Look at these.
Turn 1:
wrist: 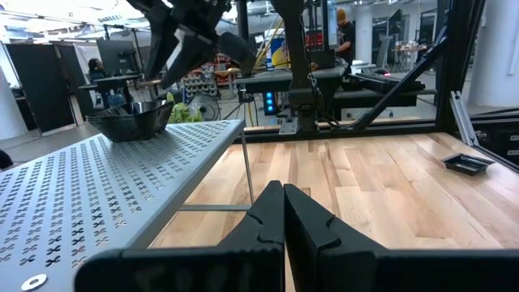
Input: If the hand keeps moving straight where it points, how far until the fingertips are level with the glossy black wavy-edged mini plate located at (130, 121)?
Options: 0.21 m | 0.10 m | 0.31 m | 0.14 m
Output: 0.21 m
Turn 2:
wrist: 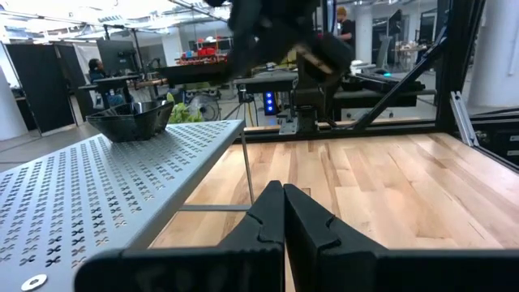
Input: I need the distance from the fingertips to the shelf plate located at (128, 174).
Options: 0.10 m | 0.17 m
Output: 0.17 m
